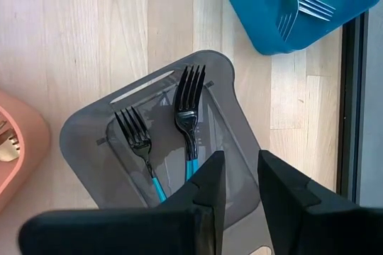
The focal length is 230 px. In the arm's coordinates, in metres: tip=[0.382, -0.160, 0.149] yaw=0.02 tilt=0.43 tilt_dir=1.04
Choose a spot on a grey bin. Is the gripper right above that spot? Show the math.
Grey bin: pixel (162, 134)
Spot straight below the gripper: (195, 143)
Error right in the image: about -0.036 m
Error up in the image: about 0.009 m
Image right, in the arm's axes = (cos(yaw), sin(yaw)) = (cos(0.02), sin(0.02)) = (1.000, 0.020)
Image up, in the arm's axes = (-sin(yaw), cos(yaw)) = (-0.020, 1.000)
Move = error right * image right + error up * image up = -0.036 * (1.000, 0.020) + 0.009 * (-0.020, 1.000) = (-0.036, 0.008) m
Goal = tip + move = (0.382, -0.160) + (-0.036, 0.008) = (0.346, -0.152) m
Length of the move = sqrt((-0.036)^2 + 0.008^2) = 0.037 m
Lined up (within 0.02 m)? 0.037 >= 0.02, so no
